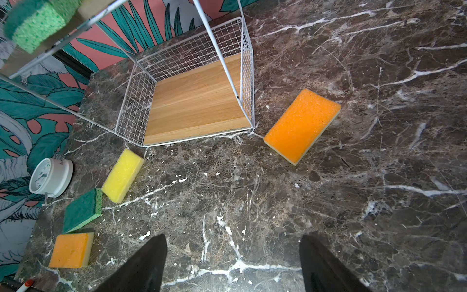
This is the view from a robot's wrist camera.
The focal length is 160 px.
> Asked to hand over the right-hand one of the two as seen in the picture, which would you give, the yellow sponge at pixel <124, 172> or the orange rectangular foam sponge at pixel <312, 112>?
the orange rectangular foam sponge
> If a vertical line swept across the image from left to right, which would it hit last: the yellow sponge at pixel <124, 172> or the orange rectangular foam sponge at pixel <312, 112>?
the orange rectangular foam sponge
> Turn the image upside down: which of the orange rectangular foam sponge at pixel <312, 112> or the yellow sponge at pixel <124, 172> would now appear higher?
the yellow sponge
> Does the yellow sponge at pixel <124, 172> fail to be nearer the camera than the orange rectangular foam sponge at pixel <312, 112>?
yes
